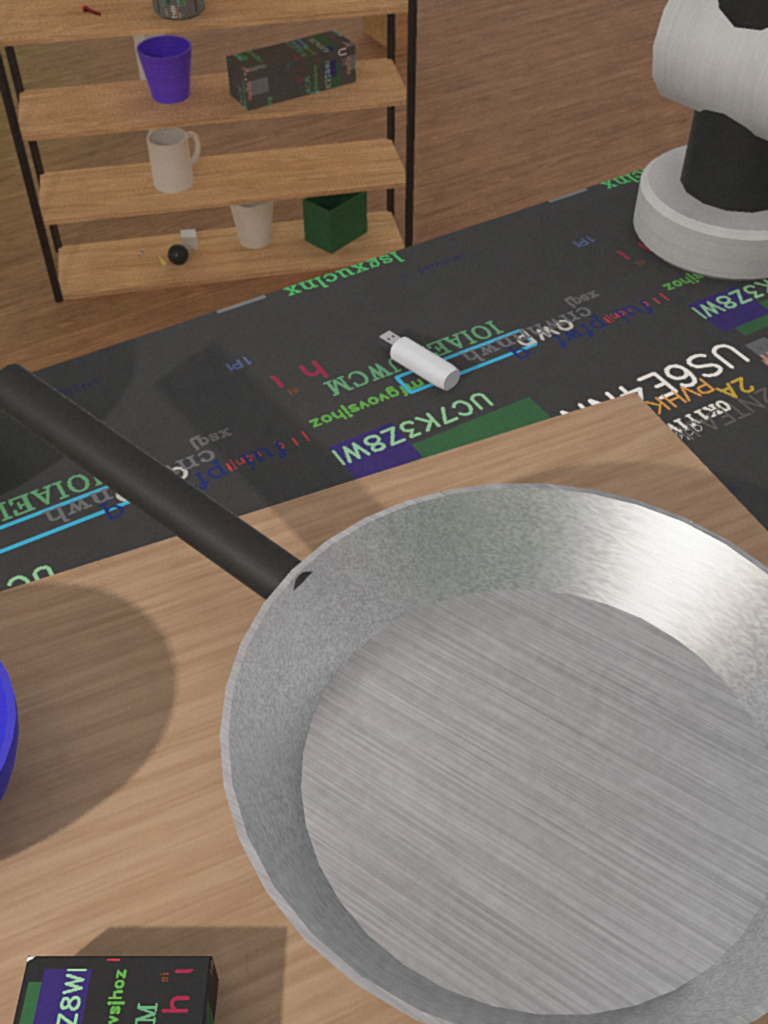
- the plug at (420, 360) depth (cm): 60.2
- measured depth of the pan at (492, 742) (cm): 44.2
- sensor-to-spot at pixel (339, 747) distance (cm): 44.0
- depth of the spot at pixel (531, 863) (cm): 40.6
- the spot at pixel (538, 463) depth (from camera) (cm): 56.1
